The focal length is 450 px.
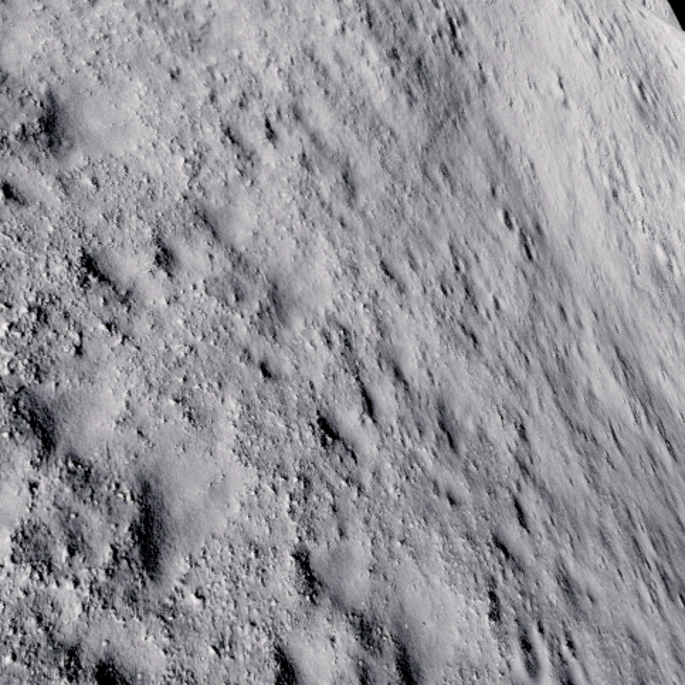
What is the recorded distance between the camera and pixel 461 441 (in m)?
9.10

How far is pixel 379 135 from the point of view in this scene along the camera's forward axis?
1179 cm

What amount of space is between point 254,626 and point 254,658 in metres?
0.33

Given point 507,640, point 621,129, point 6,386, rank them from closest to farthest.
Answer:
point 6,386 → point 507,640 → point 621,129

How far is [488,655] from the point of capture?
7.17m

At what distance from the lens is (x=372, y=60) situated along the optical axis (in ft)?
42.2

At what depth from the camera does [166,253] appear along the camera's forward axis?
267 inches

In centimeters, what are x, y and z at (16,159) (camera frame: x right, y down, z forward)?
(-442, -247, 596)

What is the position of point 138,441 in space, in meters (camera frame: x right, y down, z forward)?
(-2.52, 1.23, 5.39)

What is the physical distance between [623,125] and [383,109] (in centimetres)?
2021

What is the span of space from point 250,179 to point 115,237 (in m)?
3.04

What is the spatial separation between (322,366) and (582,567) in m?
7.18

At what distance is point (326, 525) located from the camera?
6464 mm

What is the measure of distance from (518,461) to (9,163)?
34.3 ft

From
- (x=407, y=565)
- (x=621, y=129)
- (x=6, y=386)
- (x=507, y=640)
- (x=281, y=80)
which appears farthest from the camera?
(x=621, y=129)

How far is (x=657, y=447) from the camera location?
1483cm

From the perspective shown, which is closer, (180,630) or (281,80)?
(180,630)

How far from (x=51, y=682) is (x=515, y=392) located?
1000 centimetres

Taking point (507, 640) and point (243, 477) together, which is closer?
point (243, 477)

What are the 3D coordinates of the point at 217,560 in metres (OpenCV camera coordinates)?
(-1.53, 2.66, 5.35)

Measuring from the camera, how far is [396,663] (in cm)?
618

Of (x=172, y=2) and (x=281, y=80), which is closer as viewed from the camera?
(x=172, y=2)

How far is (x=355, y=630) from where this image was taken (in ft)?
19.8
